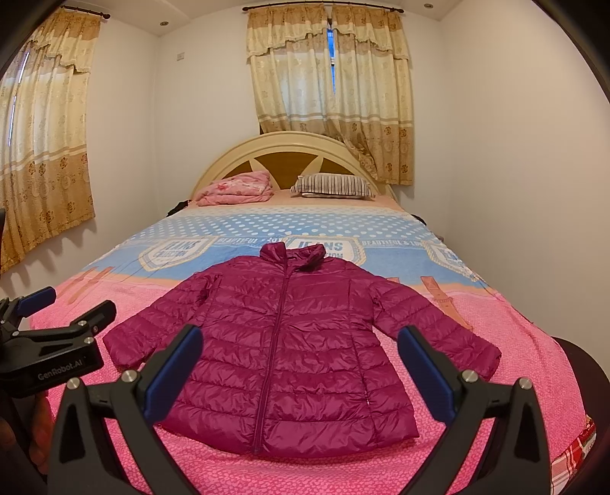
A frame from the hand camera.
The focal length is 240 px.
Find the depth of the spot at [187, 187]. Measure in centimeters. It's roughly 210.9 centimeters from the lens.
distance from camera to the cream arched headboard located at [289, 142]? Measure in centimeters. That's 183.5 centimeters.
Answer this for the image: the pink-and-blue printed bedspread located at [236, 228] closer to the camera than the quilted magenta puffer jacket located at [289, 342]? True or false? False.
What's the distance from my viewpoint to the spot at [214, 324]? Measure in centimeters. 40.9 centimeters, roughly.
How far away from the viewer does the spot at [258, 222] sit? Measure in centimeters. 114.1 centimeters.
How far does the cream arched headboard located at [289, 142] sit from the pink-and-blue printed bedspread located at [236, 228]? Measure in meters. approx 1.189 meters
